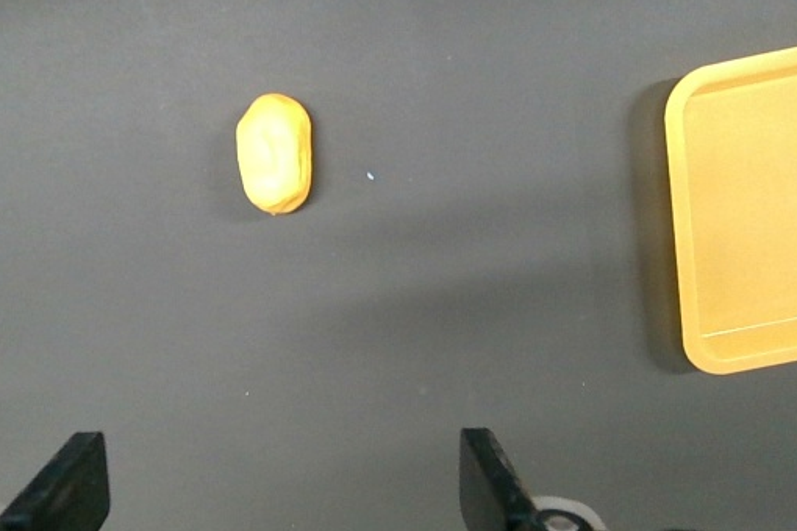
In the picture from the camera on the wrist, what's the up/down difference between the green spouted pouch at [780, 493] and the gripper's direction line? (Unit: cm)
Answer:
Green spouted pouch not visible
